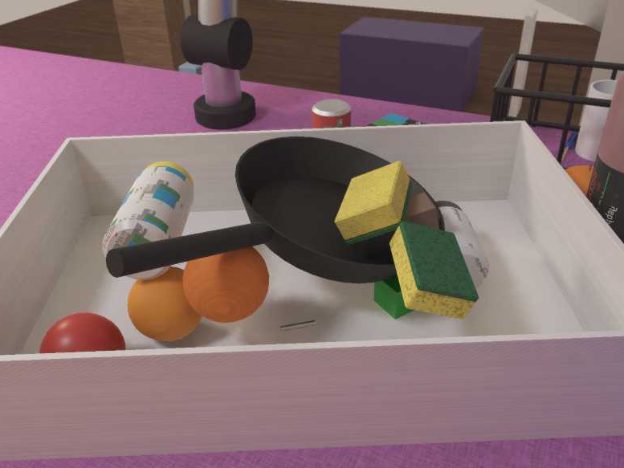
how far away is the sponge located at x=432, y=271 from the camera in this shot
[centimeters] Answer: 53.5 cm.
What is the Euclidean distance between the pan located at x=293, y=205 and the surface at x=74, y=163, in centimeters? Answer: That's roughly 31.3 cm.
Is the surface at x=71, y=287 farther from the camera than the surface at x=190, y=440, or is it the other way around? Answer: Looks like the surface at x=71, y=287.
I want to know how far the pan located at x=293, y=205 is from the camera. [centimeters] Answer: Its depth is about 68.7 cm.
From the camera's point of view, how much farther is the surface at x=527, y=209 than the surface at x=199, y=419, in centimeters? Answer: 27.8 cm farther.
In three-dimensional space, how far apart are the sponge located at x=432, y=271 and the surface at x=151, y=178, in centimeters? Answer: ~31.0 cm
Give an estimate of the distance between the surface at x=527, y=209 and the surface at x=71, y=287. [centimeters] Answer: My estimate is 57.5 cm.
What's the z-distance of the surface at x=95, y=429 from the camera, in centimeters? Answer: 49.6 cm.
